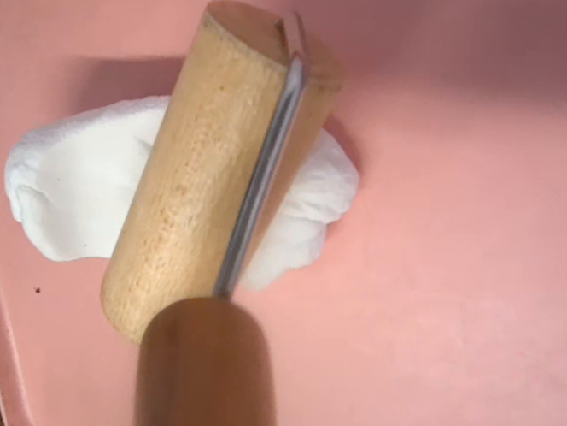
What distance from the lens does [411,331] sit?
192 mm

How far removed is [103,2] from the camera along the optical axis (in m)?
0.206

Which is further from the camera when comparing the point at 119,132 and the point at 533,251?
the point at 119,132

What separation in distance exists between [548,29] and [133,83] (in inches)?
5.19

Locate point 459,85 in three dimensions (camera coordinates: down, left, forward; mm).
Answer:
(-32, -45, 166)

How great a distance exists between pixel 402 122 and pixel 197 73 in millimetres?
68

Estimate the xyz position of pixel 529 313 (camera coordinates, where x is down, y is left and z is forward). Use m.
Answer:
(0.026, -0.065, 0.177)

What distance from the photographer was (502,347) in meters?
0.183

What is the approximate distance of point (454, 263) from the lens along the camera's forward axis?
18.0 cm

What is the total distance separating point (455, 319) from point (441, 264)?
0.055 ft

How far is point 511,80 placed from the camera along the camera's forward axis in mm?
161

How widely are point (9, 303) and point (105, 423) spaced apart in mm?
77

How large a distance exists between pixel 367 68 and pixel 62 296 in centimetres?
17.4

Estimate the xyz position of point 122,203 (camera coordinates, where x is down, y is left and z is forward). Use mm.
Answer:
(-3, 62, 212)

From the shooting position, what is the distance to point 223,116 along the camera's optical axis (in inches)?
5.03

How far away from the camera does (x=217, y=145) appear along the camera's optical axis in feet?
0.426

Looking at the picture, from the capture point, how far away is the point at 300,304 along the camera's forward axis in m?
0.206

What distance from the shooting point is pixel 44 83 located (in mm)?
228
